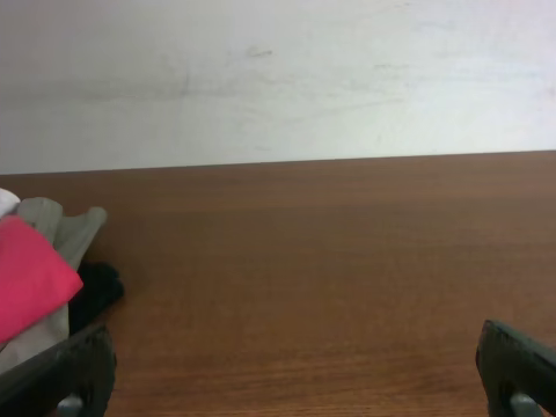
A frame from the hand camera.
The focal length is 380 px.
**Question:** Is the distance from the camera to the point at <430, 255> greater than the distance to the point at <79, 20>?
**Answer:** No

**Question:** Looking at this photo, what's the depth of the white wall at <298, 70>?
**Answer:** 56.5 centimeters

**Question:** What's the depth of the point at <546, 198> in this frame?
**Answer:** 47.4 centimeters

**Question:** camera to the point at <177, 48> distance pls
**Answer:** 55.8 centimeters

